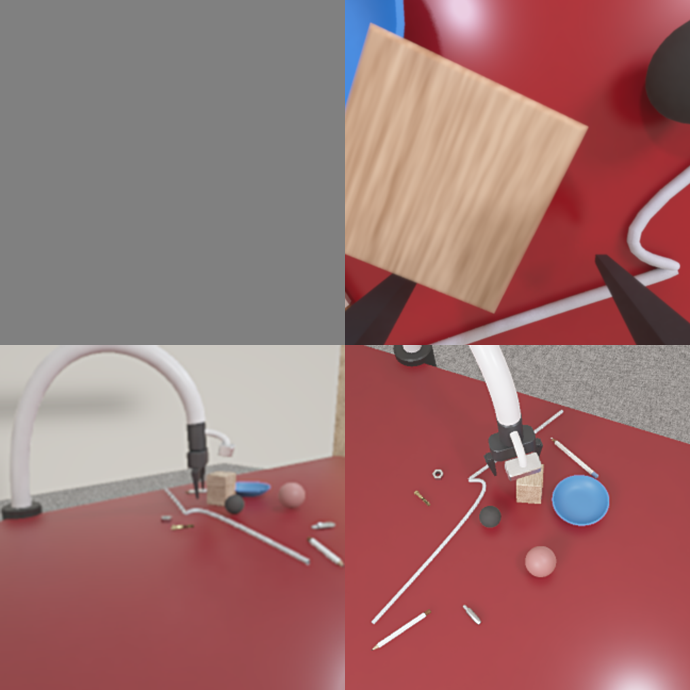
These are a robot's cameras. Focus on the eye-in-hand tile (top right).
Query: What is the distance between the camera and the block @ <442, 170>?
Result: Roughly 45 mm.
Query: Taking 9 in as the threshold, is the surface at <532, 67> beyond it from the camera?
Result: nope
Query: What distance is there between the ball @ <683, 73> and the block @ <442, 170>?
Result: They're about 89 mm apart.
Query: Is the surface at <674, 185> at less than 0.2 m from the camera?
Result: yep
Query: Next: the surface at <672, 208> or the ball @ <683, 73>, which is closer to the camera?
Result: The ball @ <683, 73> is nearer.
